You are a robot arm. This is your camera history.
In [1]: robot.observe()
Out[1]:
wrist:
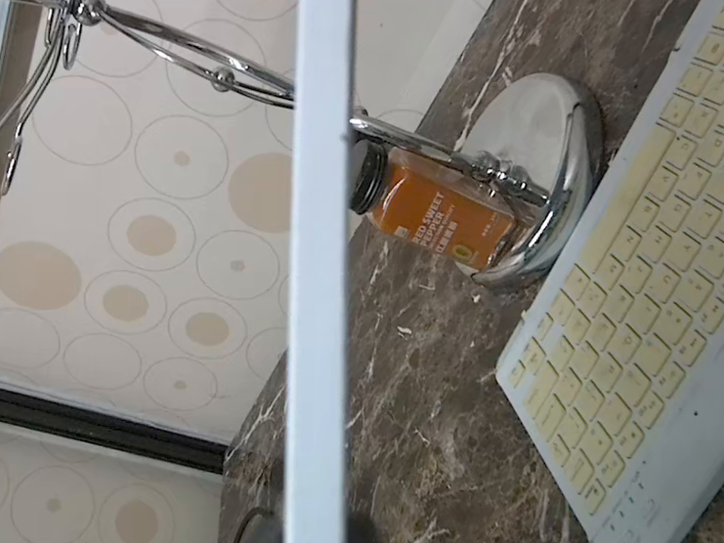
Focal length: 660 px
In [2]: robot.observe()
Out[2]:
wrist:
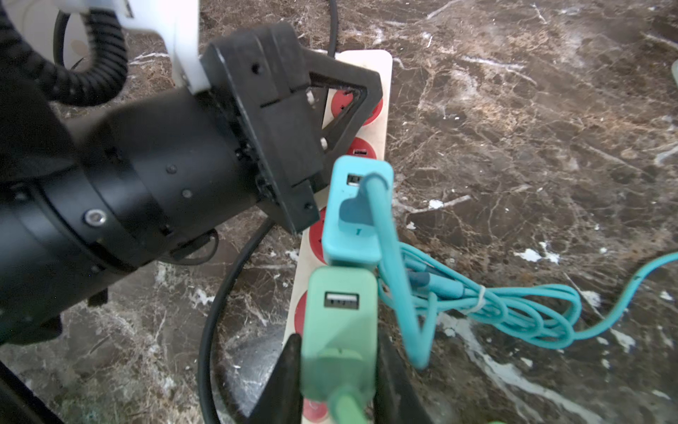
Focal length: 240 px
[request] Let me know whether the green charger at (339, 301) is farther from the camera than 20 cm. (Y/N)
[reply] N
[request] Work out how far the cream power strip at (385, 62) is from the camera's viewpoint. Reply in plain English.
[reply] The estimated depth of the cream power strip at (385, 62) from the camera is 17.7 cm.
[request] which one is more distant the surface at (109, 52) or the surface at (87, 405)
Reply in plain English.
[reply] Of the surface at (109, 52) and the surface at (87, 405), the one sitting further away is the surface at (87, 405).
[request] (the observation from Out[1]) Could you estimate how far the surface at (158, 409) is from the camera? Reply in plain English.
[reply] The photo places the surface at (158, 409) at a depth of 96.6 cm.
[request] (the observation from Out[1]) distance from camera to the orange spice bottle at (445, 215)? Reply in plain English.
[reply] Relative to the camera, the orange spice bottle at (445, 215) sits at a depth of 40.7 cm.
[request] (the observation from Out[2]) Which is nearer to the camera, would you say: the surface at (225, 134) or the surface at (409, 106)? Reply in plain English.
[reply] For the surface at (225, 134) versus the surface at (409, 106), closer to the camera is the surface at (225, 134).
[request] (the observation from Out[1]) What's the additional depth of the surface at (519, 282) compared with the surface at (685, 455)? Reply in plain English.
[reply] The camera's distance to the surface at (519, 282) is greater than its distance to the surface at (685, 455) by 13.7 cm.
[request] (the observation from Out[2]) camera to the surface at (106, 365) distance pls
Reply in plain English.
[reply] From where the picture was taken, the surface at (106, 365) is about 17.1 cm away.
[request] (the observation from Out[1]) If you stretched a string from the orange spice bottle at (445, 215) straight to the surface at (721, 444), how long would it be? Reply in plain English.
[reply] The orange spice bottle at (445, 215) and the surface at (721, 444) sit about 18.0 cm from each other.
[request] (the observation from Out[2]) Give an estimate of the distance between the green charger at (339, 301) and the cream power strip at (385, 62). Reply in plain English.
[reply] The distance of the green charger at (339, 301) from the cream power strip at (385, 62) is about 16.7 cm.
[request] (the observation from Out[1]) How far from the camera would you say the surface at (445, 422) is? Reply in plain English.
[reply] The camera sees the surface at (445, 422) at a depth of 48.5 cm.
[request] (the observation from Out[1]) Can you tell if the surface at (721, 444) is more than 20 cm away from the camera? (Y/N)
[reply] Y
